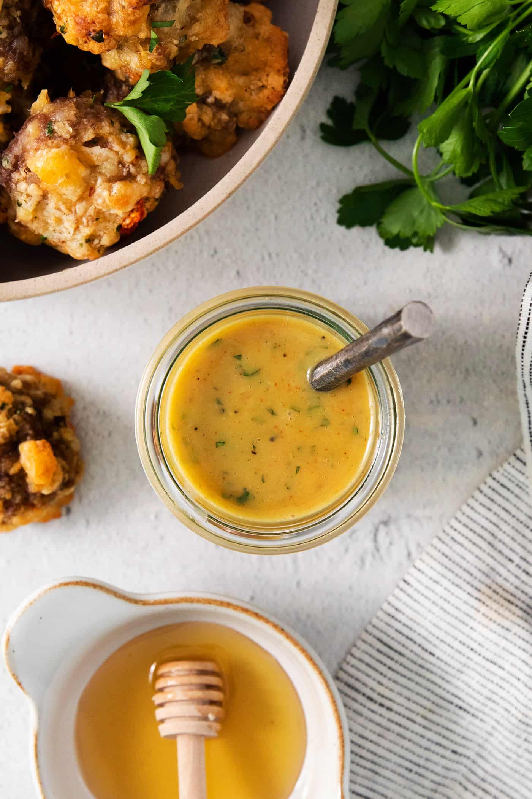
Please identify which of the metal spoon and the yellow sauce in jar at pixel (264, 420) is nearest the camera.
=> The metal spoon is nearer.
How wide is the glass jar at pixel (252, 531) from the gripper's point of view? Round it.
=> I'd say 3 inches.
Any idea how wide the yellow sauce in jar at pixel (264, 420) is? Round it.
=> Roughly 3 inches.
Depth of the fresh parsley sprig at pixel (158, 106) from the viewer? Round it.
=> About 13 inches.
